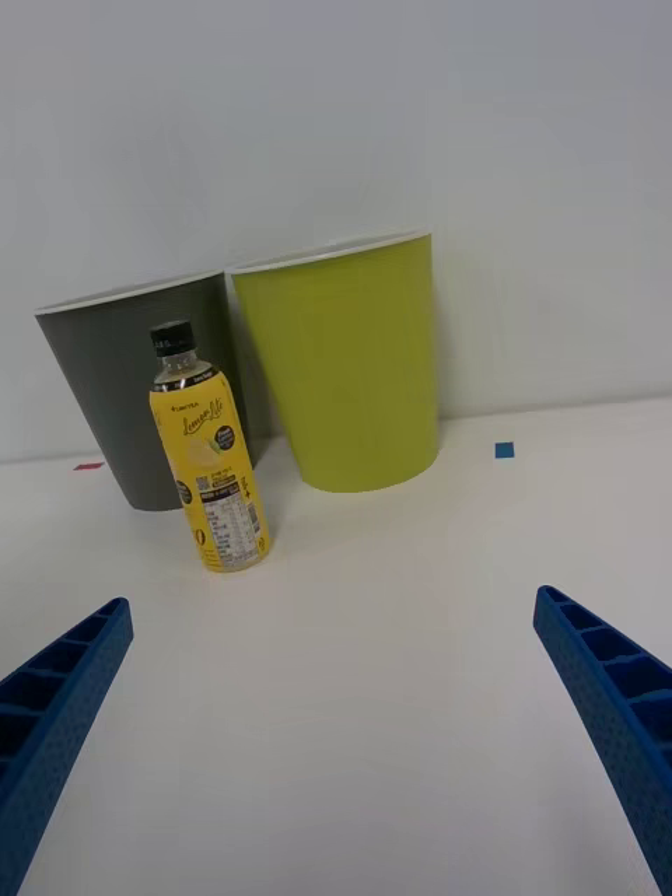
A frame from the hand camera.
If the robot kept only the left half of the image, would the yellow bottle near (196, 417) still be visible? yes
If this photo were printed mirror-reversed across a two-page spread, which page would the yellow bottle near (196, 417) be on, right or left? right
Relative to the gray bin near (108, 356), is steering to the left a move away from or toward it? toward
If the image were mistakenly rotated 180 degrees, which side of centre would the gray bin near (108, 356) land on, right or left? right
